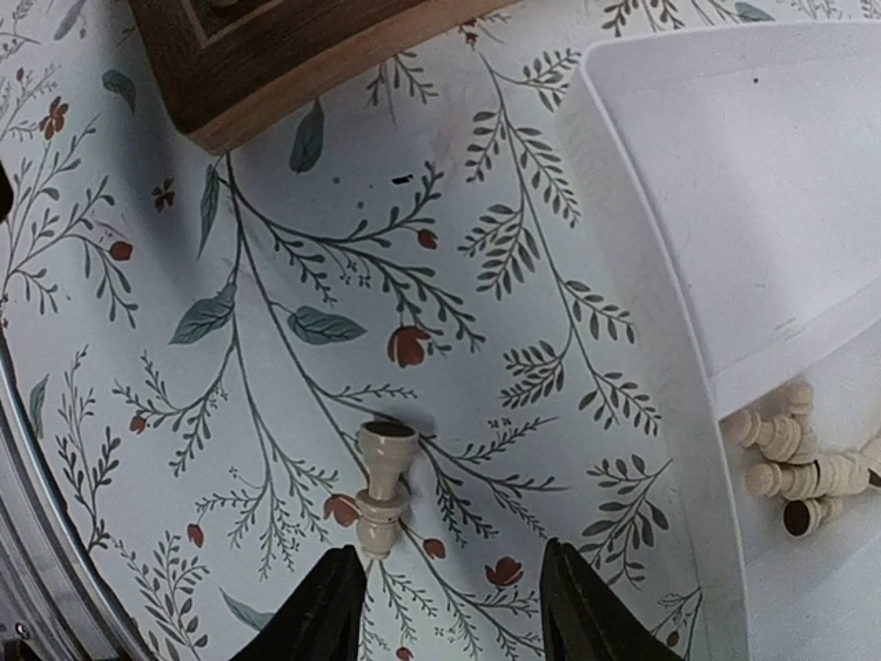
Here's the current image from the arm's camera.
Find how much the white tray at (726, 145) is above or below the end effector axis, per the wrist camera.
Answer:
Moving 8.7 cm up aligns it.
Is the white tray at (726, 145) on the gripper's right or left side?
Answer:
That's right.
Along the line the hand is pointing, how far ahead of the fingertips does the white tray at (726, 145) lie?
Answer:
8.9 cm forward.
